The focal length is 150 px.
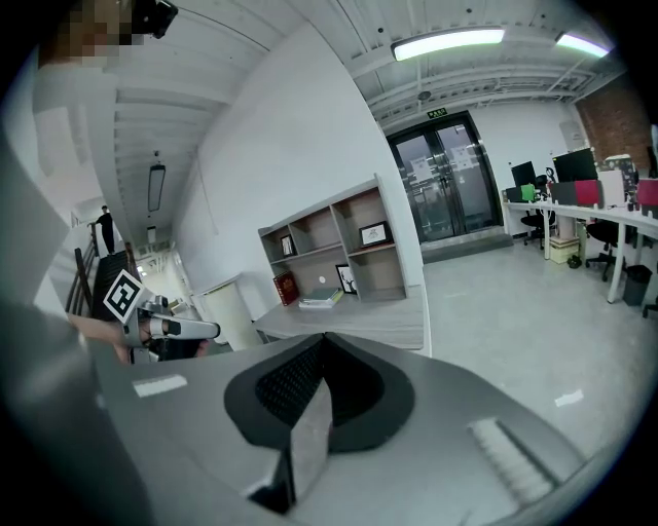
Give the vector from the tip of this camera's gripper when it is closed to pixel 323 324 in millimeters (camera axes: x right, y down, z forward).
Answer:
(-5, 299, 661)

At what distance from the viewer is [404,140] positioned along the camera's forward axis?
8.730 feet

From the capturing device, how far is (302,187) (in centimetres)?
98.4

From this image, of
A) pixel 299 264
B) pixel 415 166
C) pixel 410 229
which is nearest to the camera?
pixel 410 229

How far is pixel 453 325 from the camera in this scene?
3.907 feet

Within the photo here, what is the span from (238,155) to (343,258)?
4.489 feet

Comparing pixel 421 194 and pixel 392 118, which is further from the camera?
pixel 421 194

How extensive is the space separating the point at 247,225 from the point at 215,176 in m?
0.839

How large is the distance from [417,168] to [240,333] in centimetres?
406.0

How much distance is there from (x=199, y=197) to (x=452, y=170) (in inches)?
179.37

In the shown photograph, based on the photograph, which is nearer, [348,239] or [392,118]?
[348,239]

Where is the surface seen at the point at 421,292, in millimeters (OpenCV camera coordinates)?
(501, 187, 727)

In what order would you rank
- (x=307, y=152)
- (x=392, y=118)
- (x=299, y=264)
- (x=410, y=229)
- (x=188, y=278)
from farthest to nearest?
1. (x=188, y=278)
2. (x=392, y=118)
3. (x=299, y=264)
4. (x=307, y=152)
5. (x=410, y=229)

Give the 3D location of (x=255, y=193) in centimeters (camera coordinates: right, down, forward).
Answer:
(-60.2, -54.3, 121.1)

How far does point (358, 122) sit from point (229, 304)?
5.365 ft

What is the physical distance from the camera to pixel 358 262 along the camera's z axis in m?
0.919

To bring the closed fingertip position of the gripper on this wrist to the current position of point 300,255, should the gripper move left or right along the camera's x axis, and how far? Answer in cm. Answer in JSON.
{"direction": "left", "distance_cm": 15.2}

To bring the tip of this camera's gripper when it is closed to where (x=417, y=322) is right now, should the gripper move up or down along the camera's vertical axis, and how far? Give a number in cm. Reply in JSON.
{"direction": "down", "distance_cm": 20.7}

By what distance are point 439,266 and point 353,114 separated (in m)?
2.815

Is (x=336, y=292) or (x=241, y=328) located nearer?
(x=336, y=292)

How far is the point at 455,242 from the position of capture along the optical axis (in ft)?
8.927

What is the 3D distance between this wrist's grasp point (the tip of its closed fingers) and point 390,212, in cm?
68.9

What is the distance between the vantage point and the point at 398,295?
30.80 inches

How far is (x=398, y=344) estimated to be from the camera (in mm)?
468

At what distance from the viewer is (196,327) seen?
0.168 m

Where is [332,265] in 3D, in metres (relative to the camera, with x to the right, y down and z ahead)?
(0.048, 0.060, 1.054)

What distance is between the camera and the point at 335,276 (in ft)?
3.506
